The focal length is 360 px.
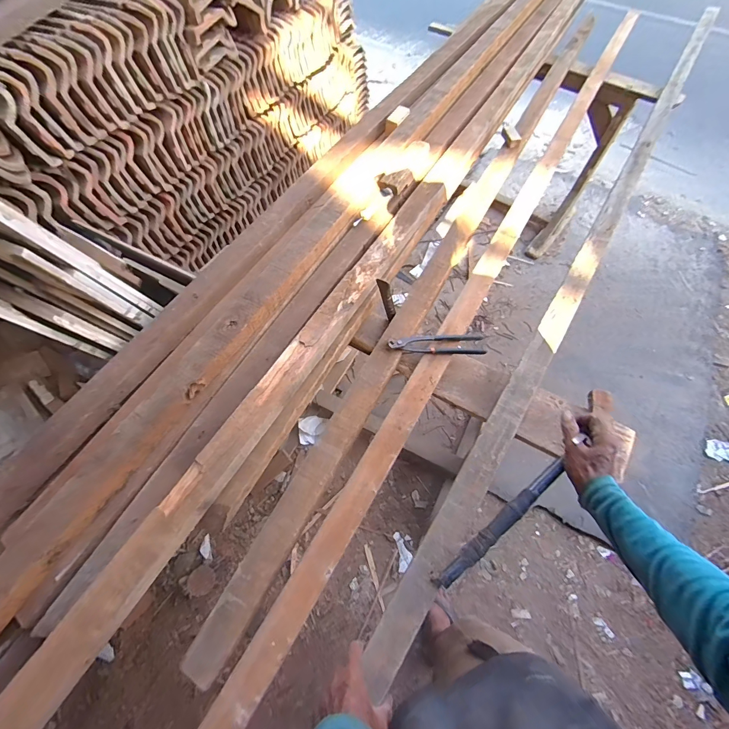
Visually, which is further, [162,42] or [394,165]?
[162,42]

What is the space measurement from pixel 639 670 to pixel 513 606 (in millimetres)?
415

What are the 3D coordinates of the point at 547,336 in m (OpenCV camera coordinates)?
(0.424, -0.065, 0.827)

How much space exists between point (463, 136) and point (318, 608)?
1.589m

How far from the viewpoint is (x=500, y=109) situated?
120.8 cm

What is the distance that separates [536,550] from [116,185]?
191.4cm

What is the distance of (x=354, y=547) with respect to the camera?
1283 mm

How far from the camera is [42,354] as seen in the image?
0.917 metres

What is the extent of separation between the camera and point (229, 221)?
5.351ft

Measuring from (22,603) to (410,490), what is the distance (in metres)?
1.119

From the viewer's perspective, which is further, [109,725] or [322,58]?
[322,58]

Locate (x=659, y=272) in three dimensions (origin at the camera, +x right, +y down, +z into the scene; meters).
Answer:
(1.682, -0.525, 2.032)

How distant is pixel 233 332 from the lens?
69.7 cm

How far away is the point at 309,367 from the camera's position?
0.713 m

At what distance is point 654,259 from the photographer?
81.81 inches

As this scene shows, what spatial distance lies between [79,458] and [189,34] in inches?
52.00

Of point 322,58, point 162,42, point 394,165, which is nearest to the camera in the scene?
point 394,165

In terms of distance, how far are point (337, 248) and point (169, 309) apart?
403 millimetres

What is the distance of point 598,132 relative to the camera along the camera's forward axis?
1.599 metres

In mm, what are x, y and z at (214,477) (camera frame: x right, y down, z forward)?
(-243, 183, 576)

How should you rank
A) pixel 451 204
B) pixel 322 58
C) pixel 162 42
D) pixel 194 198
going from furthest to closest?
1. pixel 451 204
2. pixel 322 58
3. pixel 194 198
4. pixel 162 42

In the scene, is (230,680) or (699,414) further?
(699,414)

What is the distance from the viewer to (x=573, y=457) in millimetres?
561
